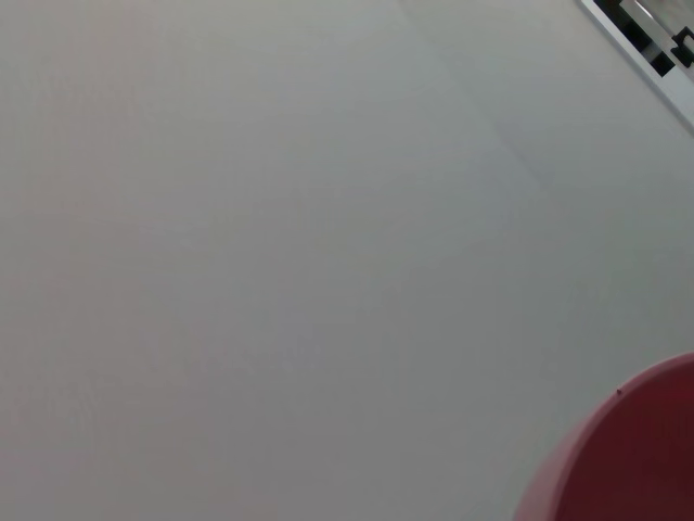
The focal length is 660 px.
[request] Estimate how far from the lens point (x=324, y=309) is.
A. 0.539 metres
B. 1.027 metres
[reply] A. 0.539 metres
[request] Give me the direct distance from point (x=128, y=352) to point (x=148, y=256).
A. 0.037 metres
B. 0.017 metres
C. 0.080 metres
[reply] C. 0.080 metres
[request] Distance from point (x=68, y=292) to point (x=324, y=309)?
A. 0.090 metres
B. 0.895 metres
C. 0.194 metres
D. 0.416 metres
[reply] C. 0.194 metres
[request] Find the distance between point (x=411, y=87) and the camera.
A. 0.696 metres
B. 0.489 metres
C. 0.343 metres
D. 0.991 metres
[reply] A. 0.696 metres
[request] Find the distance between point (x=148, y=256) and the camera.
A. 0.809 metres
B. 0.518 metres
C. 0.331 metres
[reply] B. 0.518 metres
